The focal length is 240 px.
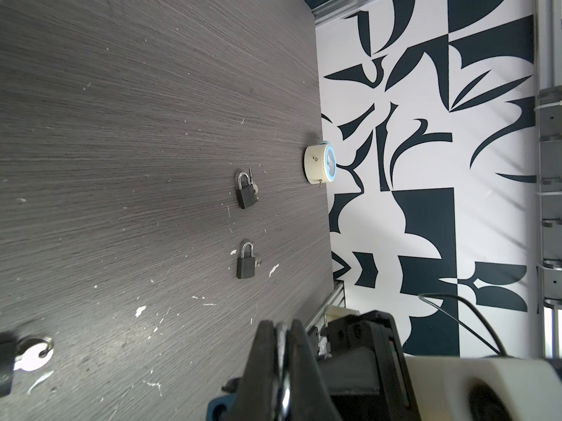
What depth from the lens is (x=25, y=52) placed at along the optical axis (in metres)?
0.170

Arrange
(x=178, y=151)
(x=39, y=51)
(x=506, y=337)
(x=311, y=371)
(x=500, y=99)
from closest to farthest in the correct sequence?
1. (x=311, y=371)
2. (x=39, y=51)
3. (x=178, y=151)
4. (x=500, y=99)
5. (x=506, y=337)

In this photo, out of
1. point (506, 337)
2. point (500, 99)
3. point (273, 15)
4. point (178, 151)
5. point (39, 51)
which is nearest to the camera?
point (39, 51)

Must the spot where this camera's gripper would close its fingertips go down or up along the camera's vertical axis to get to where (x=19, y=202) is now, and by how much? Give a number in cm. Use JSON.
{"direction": "up", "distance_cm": 5.3}

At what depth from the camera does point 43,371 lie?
0.595ft

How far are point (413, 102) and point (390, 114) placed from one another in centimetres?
5.6

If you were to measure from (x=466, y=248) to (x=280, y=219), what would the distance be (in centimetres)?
45.4

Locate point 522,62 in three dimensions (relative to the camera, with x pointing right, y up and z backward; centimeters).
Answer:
(48.8, 28.0, -47.1)

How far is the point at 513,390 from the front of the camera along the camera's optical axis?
77 mm

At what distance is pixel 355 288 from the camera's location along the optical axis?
72.8cm

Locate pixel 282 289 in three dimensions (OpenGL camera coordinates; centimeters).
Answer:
(0.3, -14.1, -46.3)

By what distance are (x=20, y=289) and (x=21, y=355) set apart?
4.2 centimetres

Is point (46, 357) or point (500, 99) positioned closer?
point (46, 357)

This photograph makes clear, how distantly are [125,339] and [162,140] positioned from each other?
0.192 m

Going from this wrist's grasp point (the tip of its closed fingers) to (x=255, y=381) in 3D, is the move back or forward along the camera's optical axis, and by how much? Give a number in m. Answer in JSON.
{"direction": "back", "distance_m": 0.032}

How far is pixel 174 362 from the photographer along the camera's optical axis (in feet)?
0.893

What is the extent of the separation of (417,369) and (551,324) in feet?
1.951

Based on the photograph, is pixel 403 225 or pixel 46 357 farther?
pixel 403 225

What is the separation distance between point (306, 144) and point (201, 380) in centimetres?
46.4

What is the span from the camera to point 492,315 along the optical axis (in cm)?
56.0

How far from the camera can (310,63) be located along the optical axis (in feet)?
1.929

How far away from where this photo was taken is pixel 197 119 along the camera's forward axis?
11.77 inches

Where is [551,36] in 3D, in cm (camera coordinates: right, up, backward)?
(50.1, 30.2, -42.9)

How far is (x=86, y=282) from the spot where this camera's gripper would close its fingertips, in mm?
197

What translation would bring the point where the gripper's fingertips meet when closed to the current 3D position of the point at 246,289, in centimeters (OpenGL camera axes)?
(-5.2, -6.8, -28.0)

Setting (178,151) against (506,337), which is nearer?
(178,151)

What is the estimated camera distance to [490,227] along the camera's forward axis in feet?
1.761
